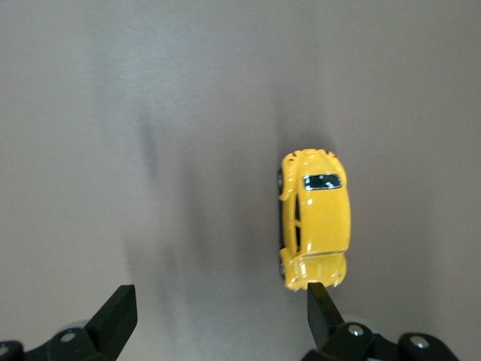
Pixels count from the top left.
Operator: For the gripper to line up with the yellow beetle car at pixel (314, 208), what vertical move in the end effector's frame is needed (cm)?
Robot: up 3.9 centimeters
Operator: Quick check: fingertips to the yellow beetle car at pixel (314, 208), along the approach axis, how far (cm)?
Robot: 3.1 centimeters
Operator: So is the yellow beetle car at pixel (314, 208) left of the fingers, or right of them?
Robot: right
